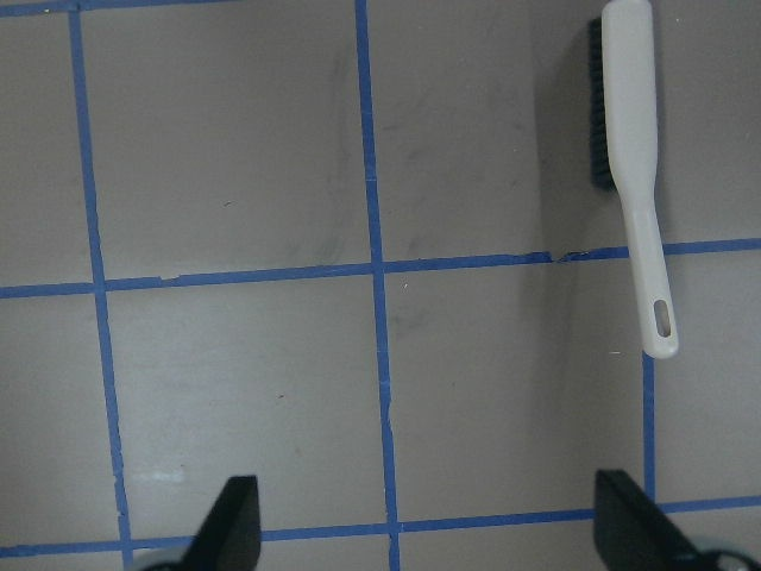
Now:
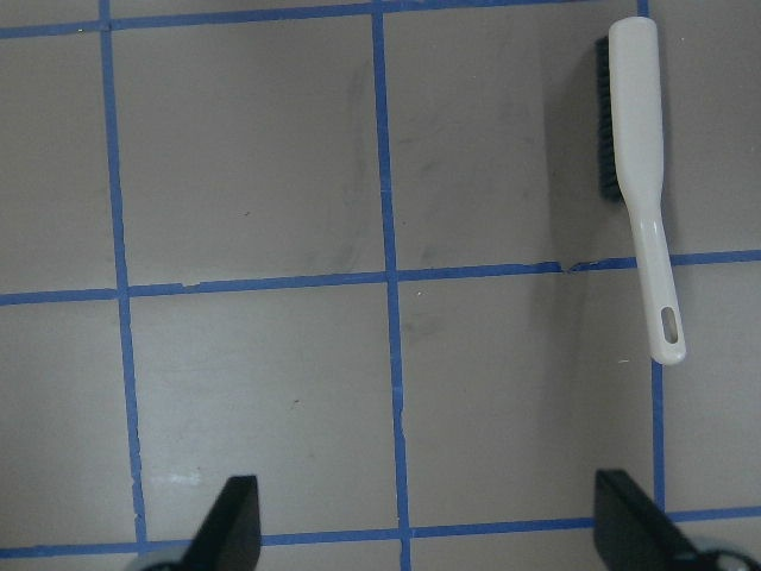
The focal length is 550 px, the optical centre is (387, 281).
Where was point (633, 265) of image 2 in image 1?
[625, 255]
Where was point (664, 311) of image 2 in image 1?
[656, 303]
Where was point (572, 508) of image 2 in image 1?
[563, 501]
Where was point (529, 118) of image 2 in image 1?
[519, 103]
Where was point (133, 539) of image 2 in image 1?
[117, 537]
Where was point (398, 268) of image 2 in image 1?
[385, 259]
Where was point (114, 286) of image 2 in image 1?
[90, 279]
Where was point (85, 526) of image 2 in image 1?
[66, 525]
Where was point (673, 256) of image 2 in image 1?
[666, 246]
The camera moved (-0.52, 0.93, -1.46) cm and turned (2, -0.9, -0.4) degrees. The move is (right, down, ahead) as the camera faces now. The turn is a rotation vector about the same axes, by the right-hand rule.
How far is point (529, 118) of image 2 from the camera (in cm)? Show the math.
In image 1: (519, 103)
Lens distortion: small
Corrected for the turn = (519, 103) rotated by (-2, 0.9, 0.4) degrees = (528, 124)
Shift in y = 124 - 118 = 6 px, too small to triangulate
Estimated depth: about 49.1 cm
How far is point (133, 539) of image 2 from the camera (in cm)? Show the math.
In image 1: (117, 537)
Lens distortion: small
Corrected for the turn = (117, 537) rotated by (-2, 0.9, 0.4) degrees = (121, 557)
Shift in y = 557 - 539 = 18 px
Pixels from centre = 557 - 281 = 276 px
Depth = (focal length * move down - pixels from centre * move ahead) / shift = (550 * 0.93 - 276 * (-1.46)) / 18 = (511.5 - (-402.96)) / 18 = 914.46 / 18 = 50.8 cm
